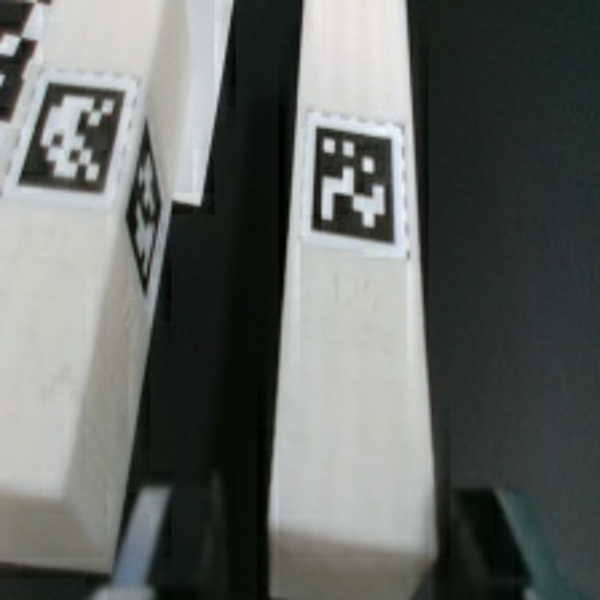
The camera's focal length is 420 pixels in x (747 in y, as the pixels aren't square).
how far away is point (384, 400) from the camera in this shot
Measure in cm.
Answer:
8.6 centimetres, roughly.
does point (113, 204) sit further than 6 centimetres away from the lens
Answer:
yes
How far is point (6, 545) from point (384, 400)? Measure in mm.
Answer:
About 83 millimetres, straight-line.
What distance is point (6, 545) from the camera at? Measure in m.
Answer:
Maybe 0.092 metres.
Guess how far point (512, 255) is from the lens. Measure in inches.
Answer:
5.5 inches or so.
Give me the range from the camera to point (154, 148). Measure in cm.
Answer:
11.9 centimetres, roughly.
